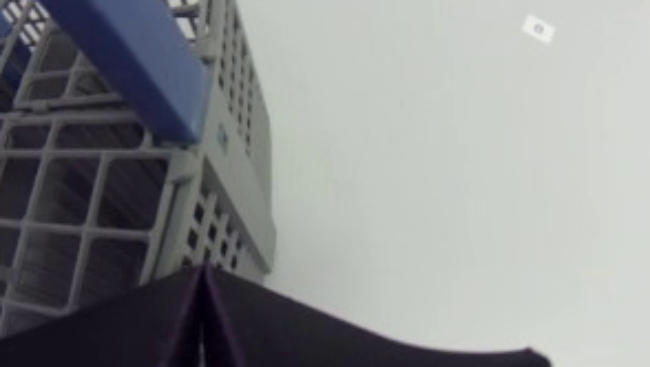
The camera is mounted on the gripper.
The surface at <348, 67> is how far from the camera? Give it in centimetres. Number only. 26.2
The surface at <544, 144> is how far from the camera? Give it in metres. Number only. 0.233
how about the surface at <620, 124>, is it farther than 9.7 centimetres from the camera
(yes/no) Yes.
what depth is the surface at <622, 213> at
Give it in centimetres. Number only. 21.4
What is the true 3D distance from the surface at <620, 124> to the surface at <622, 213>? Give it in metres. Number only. 0.049
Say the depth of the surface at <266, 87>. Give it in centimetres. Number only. 26.1
